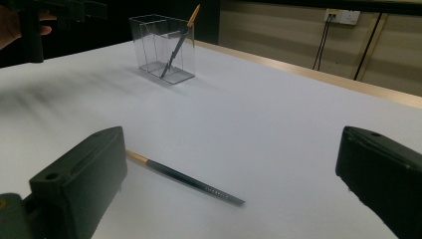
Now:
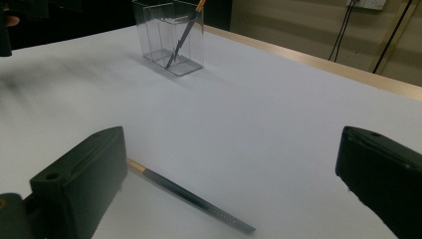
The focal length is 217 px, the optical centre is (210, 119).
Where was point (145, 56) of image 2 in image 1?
[141, 67]
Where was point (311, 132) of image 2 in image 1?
[290, 127]
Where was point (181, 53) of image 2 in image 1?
[174, 64]
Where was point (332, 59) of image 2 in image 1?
[316, 68]
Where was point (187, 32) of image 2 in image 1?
[179, 45]
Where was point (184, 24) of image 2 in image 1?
[177, 38]
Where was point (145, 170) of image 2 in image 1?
[148, 161]
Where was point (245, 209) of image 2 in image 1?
[235, 188]
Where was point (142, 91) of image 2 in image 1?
[141, 97]
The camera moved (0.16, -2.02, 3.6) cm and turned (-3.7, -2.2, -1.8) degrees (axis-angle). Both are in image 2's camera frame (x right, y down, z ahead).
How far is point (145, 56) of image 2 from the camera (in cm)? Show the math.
In image 1: (141, 67)
Lens distortion: small
With the camera's turn undone = (141, 67) rotated by (3.7, 2.2, 1.8) degrees = (151, 51)
Disparity in x = 151 − 145 = 6 px, too small to triangulate
Estimated depth ≈ 41.3 cm
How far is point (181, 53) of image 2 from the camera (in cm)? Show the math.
In image 1: (174, 64)
Lens distortion: small
With the camera's turn undone = (174, 64) rotated by (3.7, 2.2, 1.8) degrees = (184, 48)
Disparity in y = 48 − 53 = -5 px, too small to triangulate
Estimated depth ≈ 35.0 cm
